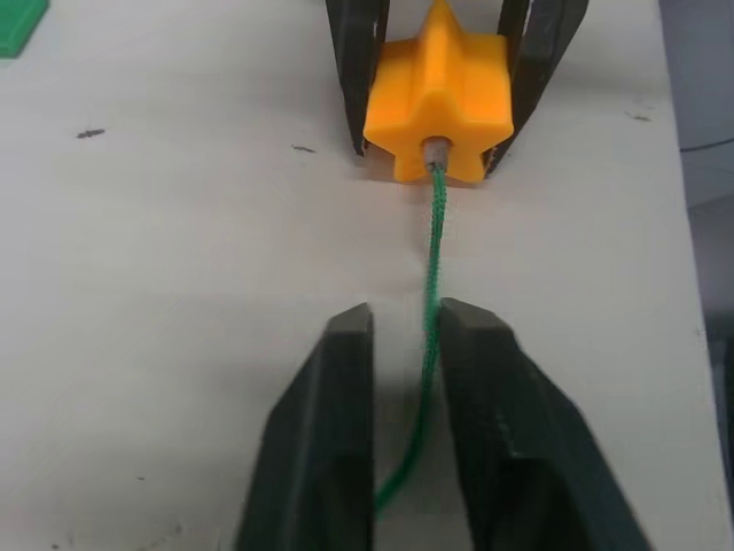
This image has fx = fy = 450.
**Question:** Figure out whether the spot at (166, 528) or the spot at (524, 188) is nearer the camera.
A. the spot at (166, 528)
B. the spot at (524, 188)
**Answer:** A. the spot at (166, 528)

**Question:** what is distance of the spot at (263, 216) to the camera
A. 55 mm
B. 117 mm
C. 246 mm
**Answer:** B. 117 mm

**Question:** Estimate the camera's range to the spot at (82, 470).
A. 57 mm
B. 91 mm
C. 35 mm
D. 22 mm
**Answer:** B. 91 mm

